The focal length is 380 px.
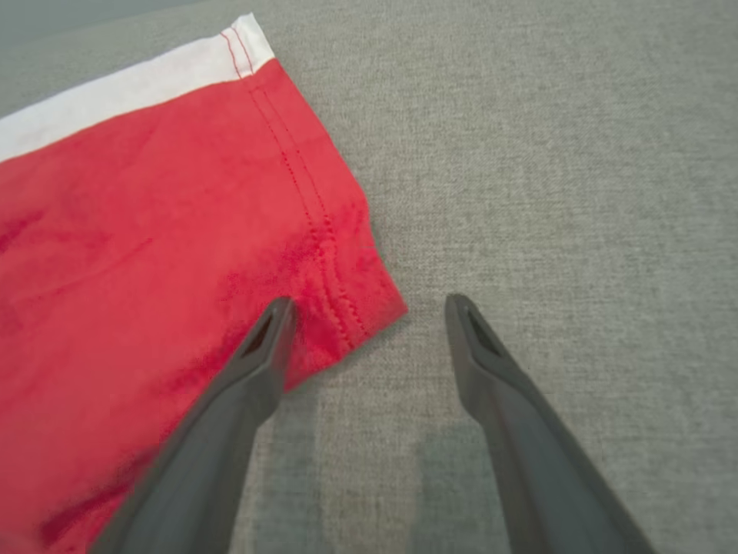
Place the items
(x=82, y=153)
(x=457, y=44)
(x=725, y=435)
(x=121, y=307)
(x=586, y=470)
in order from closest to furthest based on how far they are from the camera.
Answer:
(x=586, y=470) → (x=725, y=435) → (x=121, y=307) → (x=82, y=153) → (x=457, y=44)

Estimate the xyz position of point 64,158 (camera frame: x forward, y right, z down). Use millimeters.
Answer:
(137, -116, -45)

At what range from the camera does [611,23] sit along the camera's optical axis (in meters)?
0.154

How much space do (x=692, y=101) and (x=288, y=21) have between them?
180 mm

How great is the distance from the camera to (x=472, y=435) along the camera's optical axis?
0.329ft

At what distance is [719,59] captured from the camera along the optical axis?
137mm

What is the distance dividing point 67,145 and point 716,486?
0.756 ft

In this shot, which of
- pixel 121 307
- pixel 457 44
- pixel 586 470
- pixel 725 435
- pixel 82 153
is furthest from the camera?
pixel 457 44

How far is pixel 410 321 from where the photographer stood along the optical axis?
4.48 inches

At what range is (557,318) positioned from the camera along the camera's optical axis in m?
0.108

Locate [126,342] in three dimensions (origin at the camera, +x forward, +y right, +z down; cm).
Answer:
(10.8, -7.1, 1.9)

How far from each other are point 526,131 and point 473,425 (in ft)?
0.330

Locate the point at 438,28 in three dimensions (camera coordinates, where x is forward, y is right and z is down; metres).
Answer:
(0.168, 0.031, -0.111)

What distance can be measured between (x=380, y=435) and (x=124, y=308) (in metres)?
0.085

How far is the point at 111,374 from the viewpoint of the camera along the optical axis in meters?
0.103

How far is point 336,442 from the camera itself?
10.5cm

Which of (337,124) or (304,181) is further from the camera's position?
(337,124)

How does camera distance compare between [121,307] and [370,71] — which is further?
[370,71]

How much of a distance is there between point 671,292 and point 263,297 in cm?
11.5

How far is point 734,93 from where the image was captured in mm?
130

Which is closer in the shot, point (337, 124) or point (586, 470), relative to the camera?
point (586, 470)

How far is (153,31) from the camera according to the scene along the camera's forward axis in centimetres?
21.7

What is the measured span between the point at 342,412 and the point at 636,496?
0.245 ft
